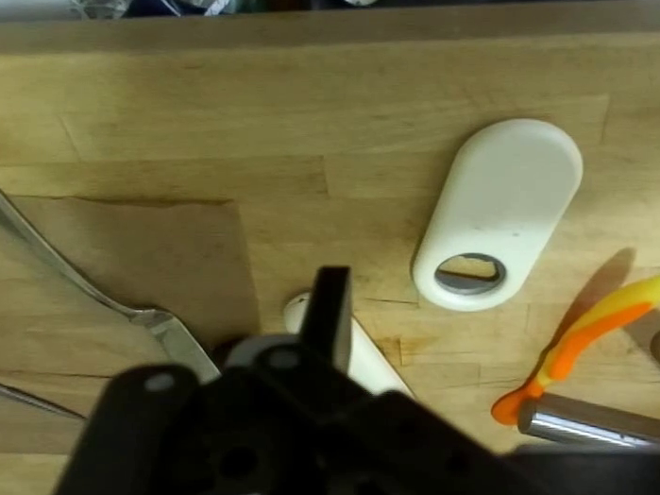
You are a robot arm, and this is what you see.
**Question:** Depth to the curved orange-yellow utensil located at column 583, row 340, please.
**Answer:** Around 31.1 centimetres

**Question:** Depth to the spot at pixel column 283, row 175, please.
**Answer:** Around 26.9 centimetres

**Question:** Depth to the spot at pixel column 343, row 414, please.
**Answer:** Around 9.6 centimetres

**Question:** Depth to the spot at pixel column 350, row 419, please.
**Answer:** Around 9.4 centimetres

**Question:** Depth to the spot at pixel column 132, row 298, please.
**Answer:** Around 32.6 centimetres

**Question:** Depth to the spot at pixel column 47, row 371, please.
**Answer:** Around 37.5 centimetres

